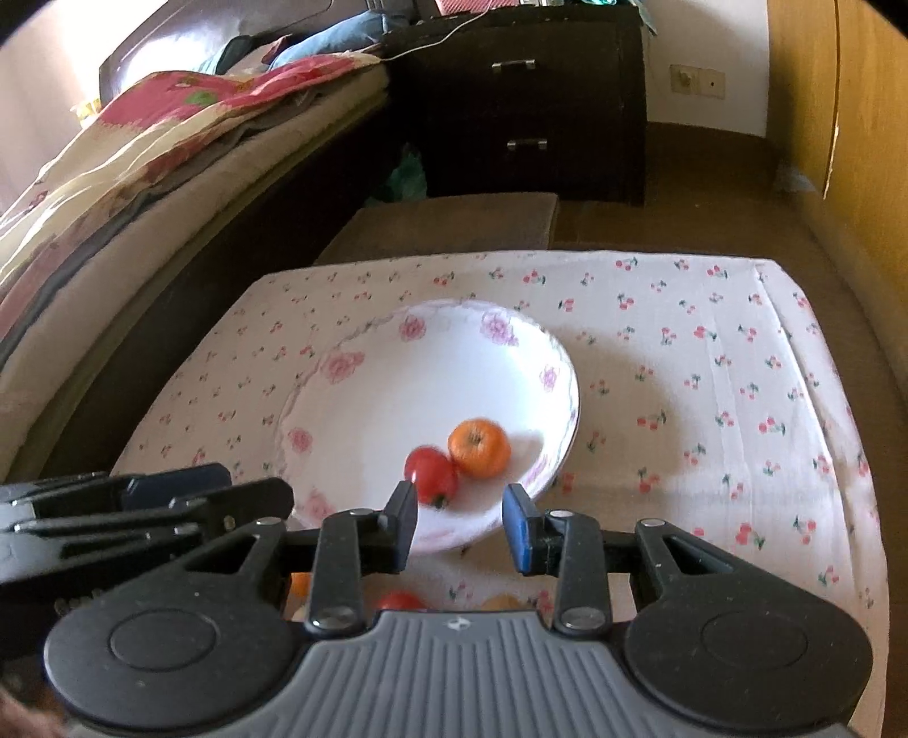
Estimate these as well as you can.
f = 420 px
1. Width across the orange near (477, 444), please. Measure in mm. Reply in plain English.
For the orange near (477, 444), the width is 32 mm.
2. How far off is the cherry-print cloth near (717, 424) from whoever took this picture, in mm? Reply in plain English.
The cherry-print cloth near (717, 424) lies at roughly 225 mm from the camera.
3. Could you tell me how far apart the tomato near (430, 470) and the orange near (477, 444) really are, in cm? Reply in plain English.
A string stretched from the tomato near (430, 470) to the orange near (477, 444) would measure 2.9 cm.
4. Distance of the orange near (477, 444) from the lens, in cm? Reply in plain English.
From the viewpoint of this photo, the orange near (477, 444) is 22.3 cm away.
